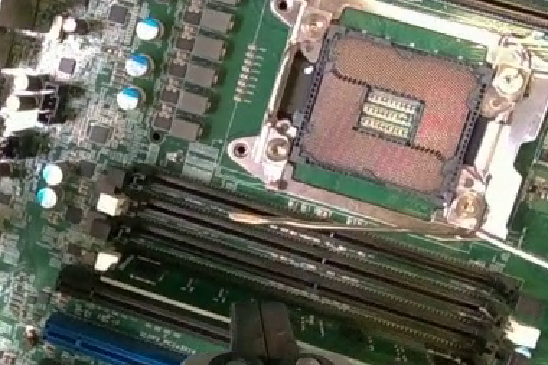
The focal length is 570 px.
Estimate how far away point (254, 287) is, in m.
0.213
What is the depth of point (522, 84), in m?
0.194
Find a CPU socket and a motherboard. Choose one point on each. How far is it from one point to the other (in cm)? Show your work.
CPU socket: at (424, 127), depth ≈ 20.3 cm
Motherboard: at (343, 80), depth ≈ 20.5 cm
Difference in the image plane ≈ 3.3 cm
Depth difference = 20.5 - 20.3 = 0.2 cm
Distance = √(difference in the image plane² + depth difference²) = √(3.3² + 0.2²) = 3.3 cm
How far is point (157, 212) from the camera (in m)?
0.214
